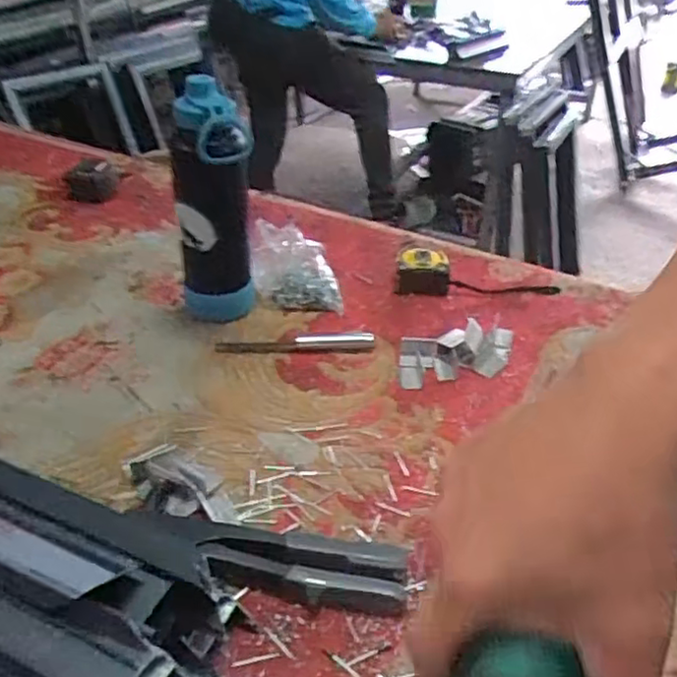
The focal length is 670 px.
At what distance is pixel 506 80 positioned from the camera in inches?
81.71

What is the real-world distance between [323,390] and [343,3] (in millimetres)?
1641

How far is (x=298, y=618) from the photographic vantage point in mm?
540

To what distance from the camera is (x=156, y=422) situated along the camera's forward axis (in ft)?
2.373

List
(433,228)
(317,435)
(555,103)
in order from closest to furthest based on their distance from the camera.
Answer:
(317,435) → (555,103) → (433,228)

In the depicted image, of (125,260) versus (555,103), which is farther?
(555,103)

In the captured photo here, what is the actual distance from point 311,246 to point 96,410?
0.363 m

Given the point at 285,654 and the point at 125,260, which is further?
the point at 125,260

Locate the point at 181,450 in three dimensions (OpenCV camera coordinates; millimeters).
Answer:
(-158, 112, 672)

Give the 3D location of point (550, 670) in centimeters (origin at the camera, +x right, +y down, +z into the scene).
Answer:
(7.3, 11.4, 23.0)

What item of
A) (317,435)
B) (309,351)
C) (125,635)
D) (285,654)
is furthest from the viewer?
(309,351)

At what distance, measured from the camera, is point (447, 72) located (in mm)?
2168

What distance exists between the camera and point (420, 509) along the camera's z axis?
0.641m

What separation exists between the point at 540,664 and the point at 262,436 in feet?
1.663

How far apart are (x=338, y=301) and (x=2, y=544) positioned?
0.541 m

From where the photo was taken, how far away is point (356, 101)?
7.894 ft

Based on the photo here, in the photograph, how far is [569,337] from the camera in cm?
87.9

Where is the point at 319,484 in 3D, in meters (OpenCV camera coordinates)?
(-0.019, 0.144, 0.659)

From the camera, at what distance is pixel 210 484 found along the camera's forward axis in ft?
2.148

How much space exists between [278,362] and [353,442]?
0.162 metres

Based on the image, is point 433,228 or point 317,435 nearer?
point 317,435

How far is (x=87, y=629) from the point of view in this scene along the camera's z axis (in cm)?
43.2

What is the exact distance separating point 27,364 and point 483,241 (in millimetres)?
2311
